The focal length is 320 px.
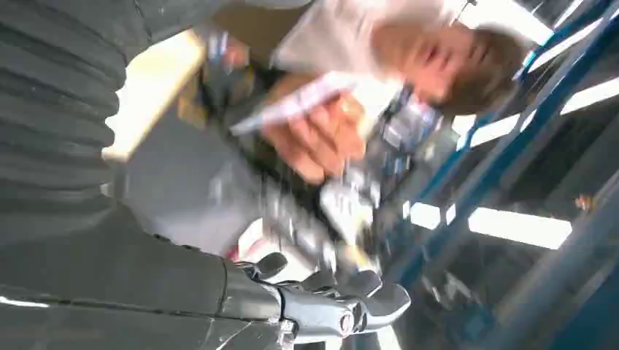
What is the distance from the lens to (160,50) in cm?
56.3
